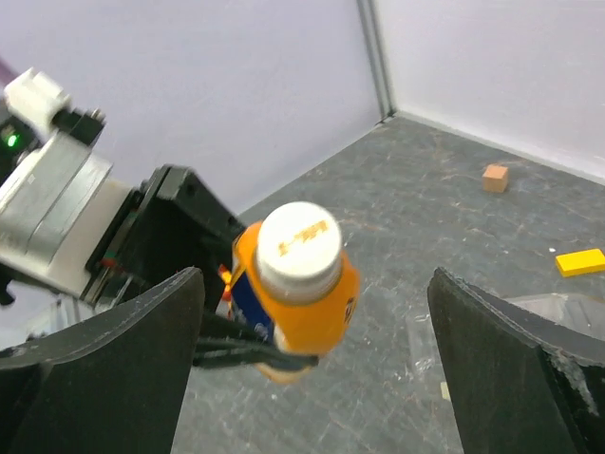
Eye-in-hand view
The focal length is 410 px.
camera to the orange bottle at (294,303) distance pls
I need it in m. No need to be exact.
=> It's roughly 0.15 m from the lens.
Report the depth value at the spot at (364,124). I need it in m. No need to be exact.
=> About 0.96 m.
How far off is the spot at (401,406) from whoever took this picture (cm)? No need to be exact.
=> The camera is 43 cm from the spot at (401,406).
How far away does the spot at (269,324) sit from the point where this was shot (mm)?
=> Close to 210 mm.
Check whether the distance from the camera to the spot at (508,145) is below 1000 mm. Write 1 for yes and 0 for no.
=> 1
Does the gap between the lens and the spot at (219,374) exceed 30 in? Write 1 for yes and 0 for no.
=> 0
